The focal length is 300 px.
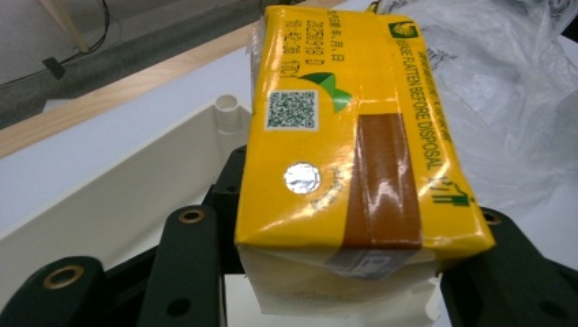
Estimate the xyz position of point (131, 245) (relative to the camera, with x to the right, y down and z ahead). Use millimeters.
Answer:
(-123, 66, 232)

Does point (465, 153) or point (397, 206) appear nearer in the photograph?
point (397, 206)

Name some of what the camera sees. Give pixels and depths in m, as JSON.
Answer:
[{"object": "tray", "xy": [116, 205], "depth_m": 0.199}, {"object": "carton", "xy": [355, 136], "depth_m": 0.070}]

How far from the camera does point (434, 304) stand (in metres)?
0.157

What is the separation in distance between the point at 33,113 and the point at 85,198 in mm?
1262

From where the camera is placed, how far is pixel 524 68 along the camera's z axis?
1.227ft

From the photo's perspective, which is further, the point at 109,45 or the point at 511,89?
the point at 109,45

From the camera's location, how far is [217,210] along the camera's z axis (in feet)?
0.267

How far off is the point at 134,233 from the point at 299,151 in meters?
0.212

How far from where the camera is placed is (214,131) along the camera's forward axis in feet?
0.773

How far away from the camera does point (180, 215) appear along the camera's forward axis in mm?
77

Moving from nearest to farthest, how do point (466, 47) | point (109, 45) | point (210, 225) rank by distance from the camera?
point (210, 225)
point (466, 47)
point (109, 45)

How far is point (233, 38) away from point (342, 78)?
378 millimetres

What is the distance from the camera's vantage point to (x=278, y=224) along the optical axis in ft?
0.196

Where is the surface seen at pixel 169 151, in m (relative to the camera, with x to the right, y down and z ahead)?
(-0.084, -0.008, 0.211)

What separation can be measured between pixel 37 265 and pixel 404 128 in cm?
22.2

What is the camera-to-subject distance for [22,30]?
1312 mm

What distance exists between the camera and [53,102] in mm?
1139
